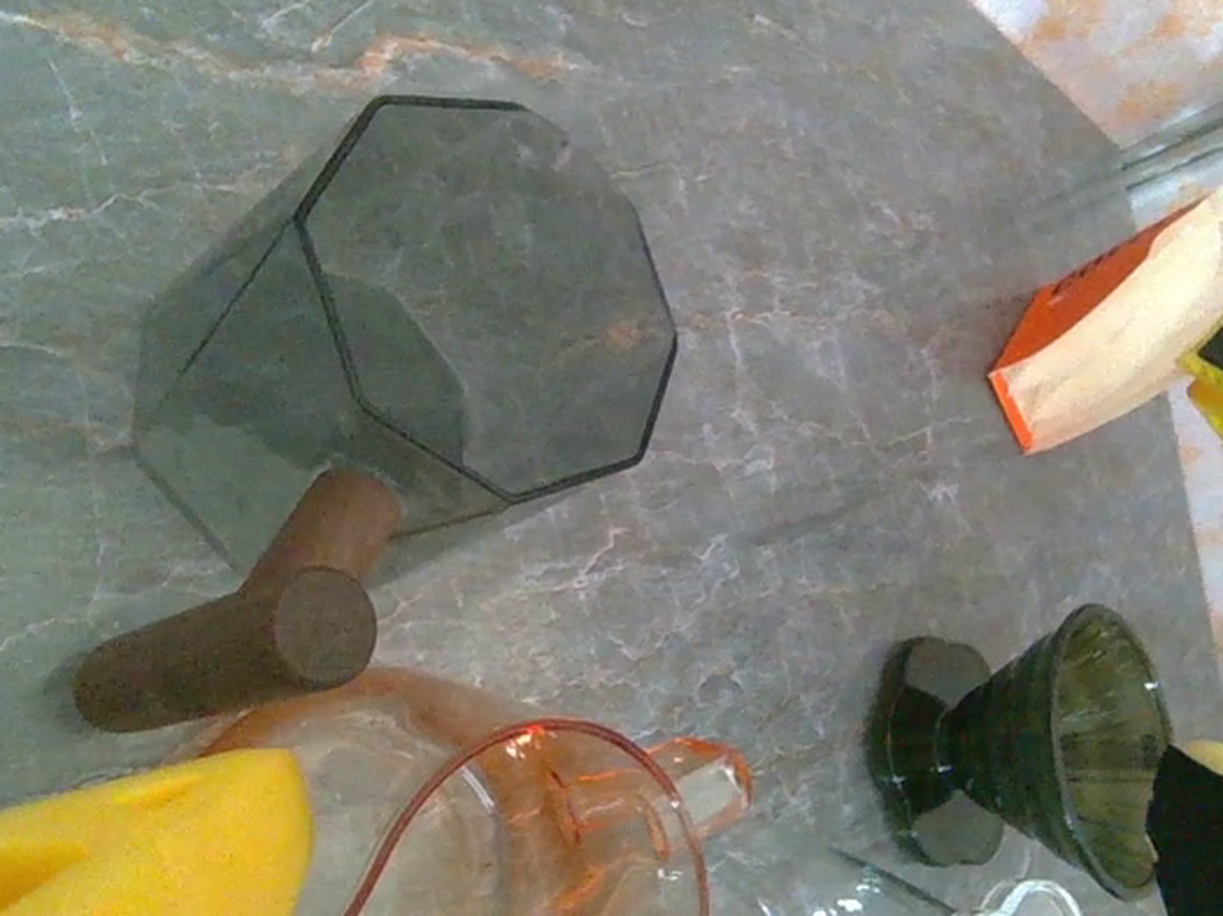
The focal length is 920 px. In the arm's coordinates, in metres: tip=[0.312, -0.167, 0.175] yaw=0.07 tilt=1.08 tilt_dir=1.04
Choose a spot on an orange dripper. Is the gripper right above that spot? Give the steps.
Orange dripper: at (517, 870)
Going straight down, the gripper lands at: (195, 797)
Offset right in the image ≈ 0.084 m
Offset up in the image ≈ -0.018 m
Image right, in the arm's axes = (cos(yaw), sin(yaw)) = (cos(0.07), sin(0.07)) = (0.998, 0.070)
Image up, in the arm's axes = (-sin(yaw), cos(yaw)) = (-0.070, 0.998)
Move = offset right × image right + offset up × image up = 0.084 × (0.998, 0.070) + (-0.018) × (-0.070, 0.998) = (0.085, -0.012) m
Target = tip + move = (0.312, -0.167) + (0.085, -0.012) = (0.397, -0.179) m
Distance to move = √(0.085² + (-0.012)²) = 0.086 m
Lined up (within 0.02 m)? 0.086 ≥ 0.02, so no
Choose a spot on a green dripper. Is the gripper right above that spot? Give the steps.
Green dripper: at (1049, 745)
Going straight down, the gripper lands at: (195, 797)
Offset right in the image ≈ 0.237 m
Offset up in the image ≈ 0.016 m
Image right, in the arm's axes = (cos(yaw), sin(yaw)) = (cos(0.07), sin(0.07)) = (0.998, 0.070)
Image up, in the arm's axes = (-sin(yaw), cos(yaw)) = (-0.070, 0.998)
Move = offset right × image right + offset up × image up = 0.237 × (0.998, 0.070) + 0.016 × (-0.070, 0.998) = (0.235, 0.033) m
Target = tip + move = (0.312, -0.167) + (0.235, 0.033) = (0.547, -0.134) m
Distance to move = √(0.235² + 0.033²) = 0.237 m
Lined up (within 0.02 m)? 0.237 ≥ 0.02, so no
